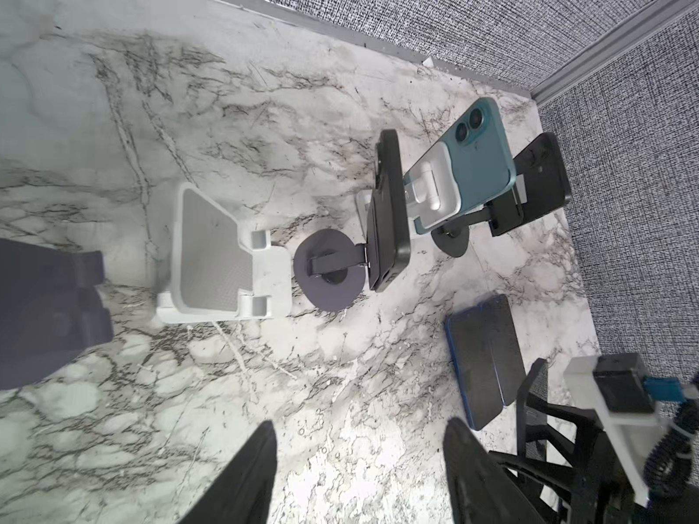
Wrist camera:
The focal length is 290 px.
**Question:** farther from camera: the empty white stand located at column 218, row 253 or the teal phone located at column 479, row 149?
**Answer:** The teal phone, I'd say.

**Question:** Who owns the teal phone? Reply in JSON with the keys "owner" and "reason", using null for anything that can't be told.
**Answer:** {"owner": null, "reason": "The photo doesn't show who owns the phone."}

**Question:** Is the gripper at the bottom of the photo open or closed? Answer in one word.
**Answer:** Open

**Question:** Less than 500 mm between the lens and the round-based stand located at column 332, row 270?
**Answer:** Yes.

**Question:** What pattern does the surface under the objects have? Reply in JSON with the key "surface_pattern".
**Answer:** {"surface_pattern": "marble"}

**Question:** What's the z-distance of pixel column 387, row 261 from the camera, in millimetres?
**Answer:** I'd say 160 mm.

